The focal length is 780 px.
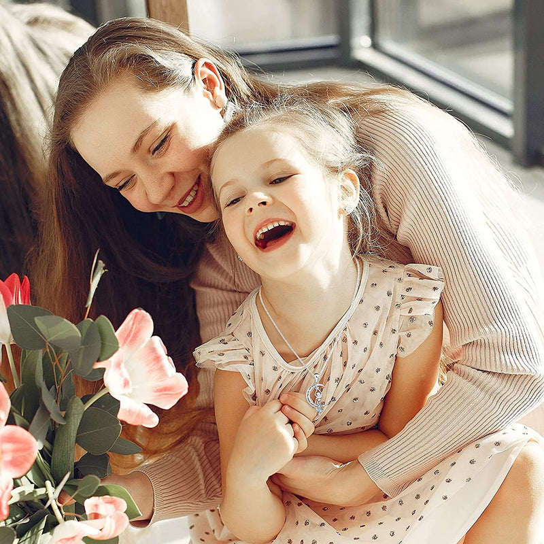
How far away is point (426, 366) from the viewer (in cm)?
107

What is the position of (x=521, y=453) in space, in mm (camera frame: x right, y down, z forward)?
(308, 224, 966)

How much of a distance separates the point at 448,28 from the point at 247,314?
243 centimetres

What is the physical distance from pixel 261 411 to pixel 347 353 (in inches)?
5.9

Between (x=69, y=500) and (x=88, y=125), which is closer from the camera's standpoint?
(x=69, y=500)

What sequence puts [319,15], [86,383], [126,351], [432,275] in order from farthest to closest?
[319,15] > [86,383] > [432,275] > [126,351]

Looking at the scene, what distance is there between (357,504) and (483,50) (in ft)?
7.72

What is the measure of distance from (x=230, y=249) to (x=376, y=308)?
30 cm

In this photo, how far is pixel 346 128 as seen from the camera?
1113 mm

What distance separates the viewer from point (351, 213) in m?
1.08

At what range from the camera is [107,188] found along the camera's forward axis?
128 centimetres

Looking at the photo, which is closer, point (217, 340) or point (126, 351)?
point (126, 351)

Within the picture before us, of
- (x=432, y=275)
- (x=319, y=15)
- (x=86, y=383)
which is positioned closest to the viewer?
(x=432, y=275)

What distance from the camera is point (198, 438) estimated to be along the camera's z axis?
50.0 inches

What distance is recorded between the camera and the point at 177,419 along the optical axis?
52.1 inches

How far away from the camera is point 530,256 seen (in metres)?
1.13

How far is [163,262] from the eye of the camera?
52.9 inches

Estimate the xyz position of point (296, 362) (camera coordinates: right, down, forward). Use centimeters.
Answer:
(3, 12, 107)

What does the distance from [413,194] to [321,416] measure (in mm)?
333

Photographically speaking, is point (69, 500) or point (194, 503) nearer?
point (69, 500)

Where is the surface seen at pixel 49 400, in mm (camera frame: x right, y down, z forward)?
(-193, 111, 680)

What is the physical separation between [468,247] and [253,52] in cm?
294

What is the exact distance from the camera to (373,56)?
3.72m
